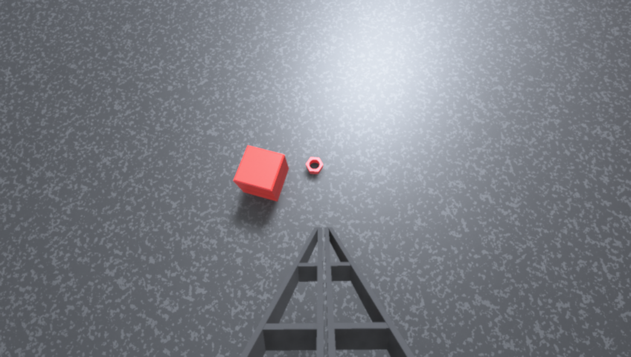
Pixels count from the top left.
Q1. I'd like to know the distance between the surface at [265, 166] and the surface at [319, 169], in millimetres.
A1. around 36 mm

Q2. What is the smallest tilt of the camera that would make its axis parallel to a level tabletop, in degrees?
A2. around 70 degrees

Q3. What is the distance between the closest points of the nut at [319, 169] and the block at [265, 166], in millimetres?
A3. around 11 mm

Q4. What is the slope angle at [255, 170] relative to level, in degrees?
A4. around 0 degrees

